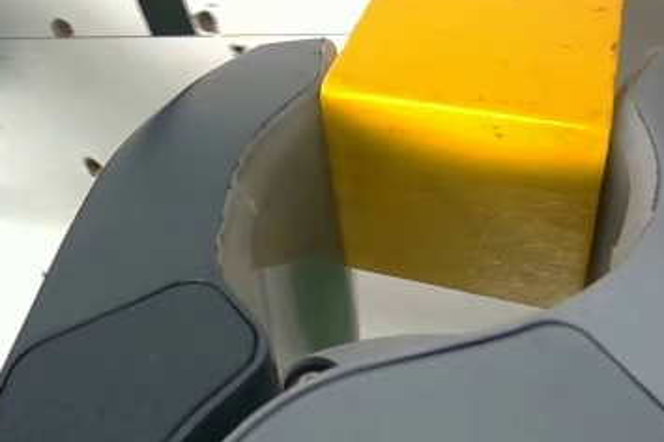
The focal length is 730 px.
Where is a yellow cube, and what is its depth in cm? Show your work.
Location: (476, 132)
Opposite edges: (321, 119), (610, 145)
Size in pixels = sqrt((610 - 321)^2 + (145 - 119)^2) = 290 px
Real size: about 3.9 cm
Distance from the camera = focal length * real size / size in pixels = 730 * 3.9 / 290 = 9.8 cm
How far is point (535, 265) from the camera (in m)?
0.108
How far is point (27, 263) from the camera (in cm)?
37.6
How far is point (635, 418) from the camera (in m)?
0.055
